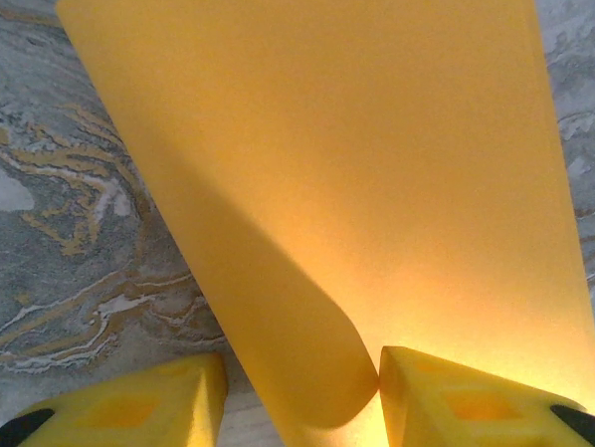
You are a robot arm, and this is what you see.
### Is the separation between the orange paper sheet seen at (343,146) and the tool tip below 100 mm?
yep

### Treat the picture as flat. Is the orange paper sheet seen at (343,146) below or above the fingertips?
above

